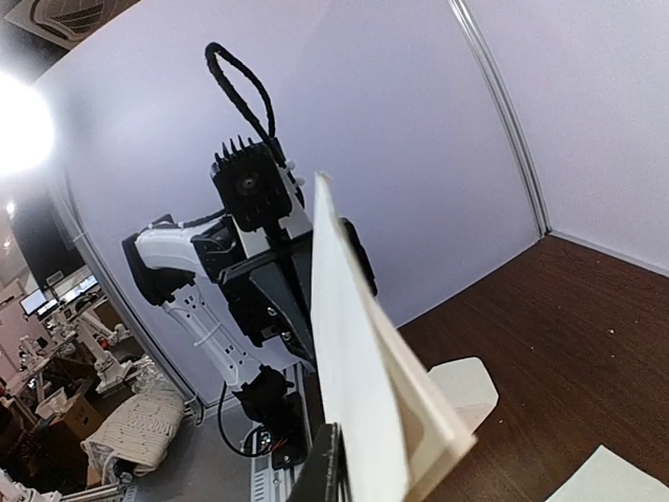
Which of point 624,276 or point 182,211 is the shorter distance from the camera?
Answer:
Point 624,276
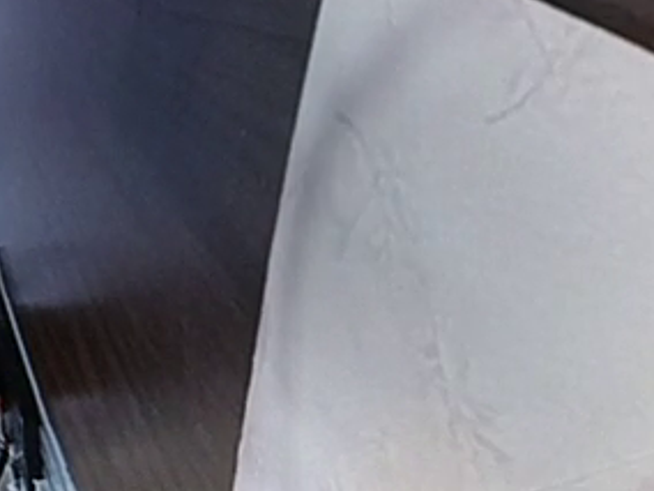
Which of point 199,399 or point 496,280 is the shorter distance from the camera?
Answer:
Point 496,280
